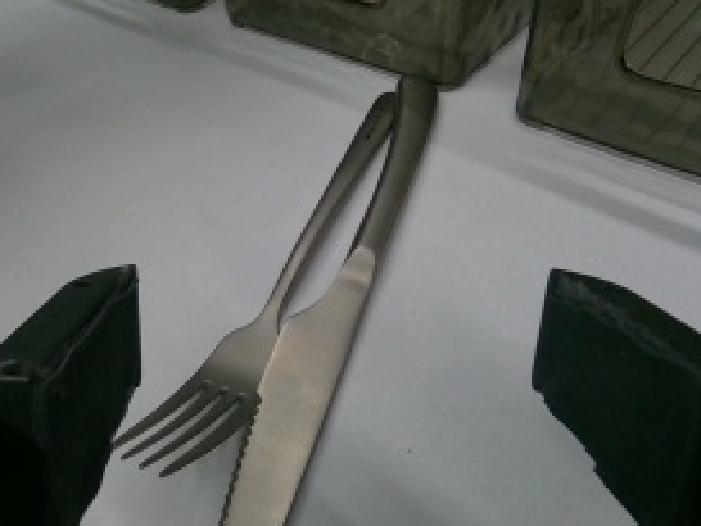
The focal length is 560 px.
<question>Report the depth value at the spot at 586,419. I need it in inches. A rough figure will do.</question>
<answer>The depth is 4 inches.</answer>
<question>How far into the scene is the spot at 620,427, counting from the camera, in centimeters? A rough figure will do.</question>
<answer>I'd say 8 centimeters.</answer>
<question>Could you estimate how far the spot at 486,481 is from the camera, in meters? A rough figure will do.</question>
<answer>I'd say 0.14 meters.</answer>
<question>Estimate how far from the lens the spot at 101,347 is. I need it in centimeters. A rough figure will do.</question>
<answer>Somewhere near 7 centimeters.</answer>
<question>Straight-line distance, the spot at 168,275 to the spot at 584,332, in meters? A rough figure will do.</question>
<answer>~0.14 meters</answer>
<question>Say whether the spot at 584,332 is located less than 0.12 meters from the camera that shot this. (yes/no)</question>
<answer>Yes.</answer>
